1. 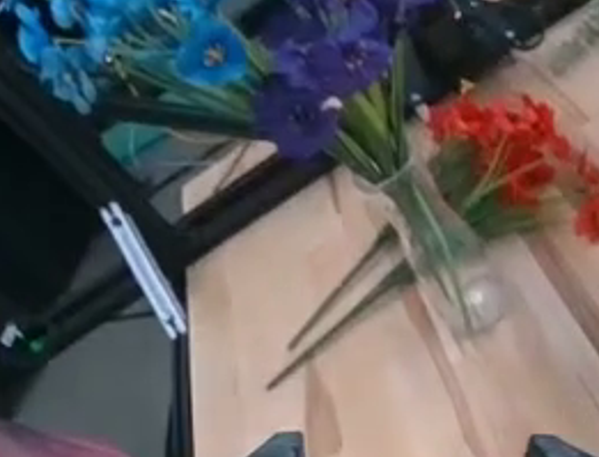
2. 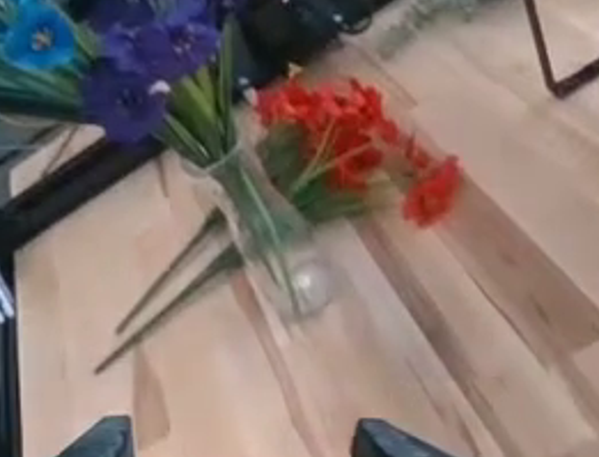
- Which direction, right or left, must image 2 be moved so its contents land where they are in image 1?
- Right.
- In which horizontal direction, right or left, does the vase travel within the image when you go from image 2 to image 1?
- Right.
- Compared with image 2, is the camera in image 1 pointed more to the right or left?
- Left.
